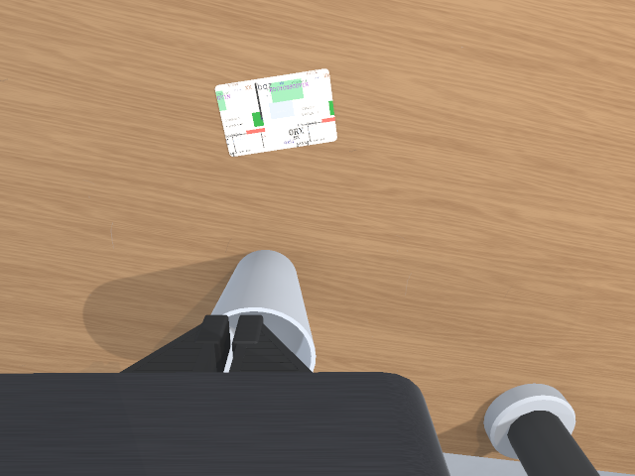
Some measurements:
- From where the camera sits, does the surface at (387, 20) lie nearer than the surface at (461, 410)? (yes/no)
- Yes.
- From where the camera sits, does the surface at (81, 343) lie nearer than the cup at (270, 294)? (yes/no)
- No.
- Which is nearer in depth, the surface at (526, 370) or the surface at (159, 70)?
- The surface at (159, 70), I think.
